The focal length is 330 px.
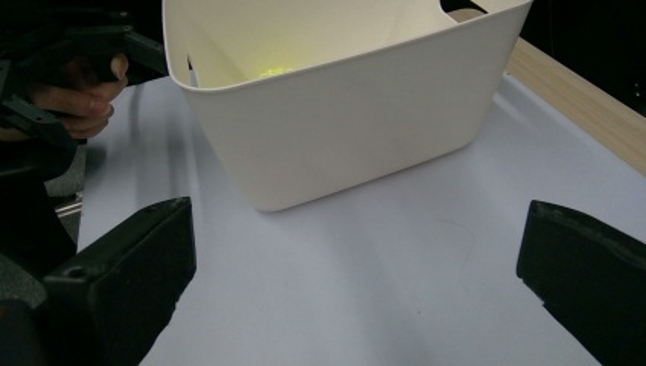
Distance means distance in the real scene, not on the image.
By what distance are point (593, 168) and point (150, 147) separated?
1.499ft

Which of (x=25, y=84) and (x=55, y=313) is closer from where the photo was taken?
(x=55, y=313)

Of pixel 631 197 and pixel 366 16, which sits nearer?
pixel 631 197

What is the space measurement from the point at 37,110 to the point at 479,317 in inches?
13.03

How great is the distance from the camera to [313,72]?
19.2 cm

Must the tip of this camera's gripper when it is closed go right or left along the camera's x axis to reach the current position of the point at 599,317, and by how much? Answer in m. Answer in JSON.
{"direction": "right", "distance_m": 0.044}

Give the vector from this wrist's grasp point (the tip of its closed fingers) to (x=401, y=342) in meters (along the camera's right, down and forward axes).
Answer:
(0.047, 0.106, 0.121)

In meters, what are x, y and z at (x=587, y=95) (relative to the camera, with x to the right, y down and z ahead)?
(0.320, -0.106, 0.397)

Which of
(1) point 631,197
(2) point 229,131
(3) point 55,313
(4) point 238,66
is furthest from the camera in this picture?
(4) point 238,66

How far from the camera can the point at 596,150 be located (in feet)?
1.048

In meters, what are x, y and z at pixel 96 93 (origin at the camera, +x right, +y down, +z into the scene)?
(-0.204, -0.080, 0.297)

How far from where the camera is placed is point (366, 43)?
0.394 m

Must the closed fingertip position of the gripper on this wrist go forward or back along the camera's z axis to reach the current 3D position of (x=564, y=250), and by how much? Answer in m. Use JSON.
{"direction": "back", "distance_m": 0.044}

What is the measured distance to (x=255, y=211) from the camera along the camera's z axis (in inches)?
12.37

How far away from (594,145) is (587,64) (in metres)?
1.111

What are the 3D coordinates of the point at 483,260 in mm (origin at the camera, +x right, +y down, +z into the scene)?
(129, 62, 264)

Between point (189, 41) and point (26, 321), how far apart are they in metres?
0.301

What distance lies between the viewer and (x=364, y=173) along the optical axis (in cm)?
29.4

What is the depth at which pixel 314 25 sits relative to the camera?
1.183ft

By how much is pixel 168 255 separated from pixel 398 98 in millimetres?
198

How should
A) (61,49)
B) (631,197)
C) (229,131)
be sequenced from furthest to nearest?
(631,197)
(61,49)
(229,131)

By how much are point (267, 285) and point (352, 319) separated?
73 mm

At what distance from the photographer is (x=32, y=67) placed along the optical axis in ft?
0.819

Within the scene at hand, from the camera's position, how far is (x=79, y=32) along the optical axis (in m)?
0.265

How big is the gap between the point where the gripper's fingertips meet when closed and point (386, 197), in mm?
204

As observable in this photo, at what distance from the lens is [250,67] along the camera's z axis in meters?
0.367

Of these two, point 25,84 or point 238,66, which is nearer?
point 25,84
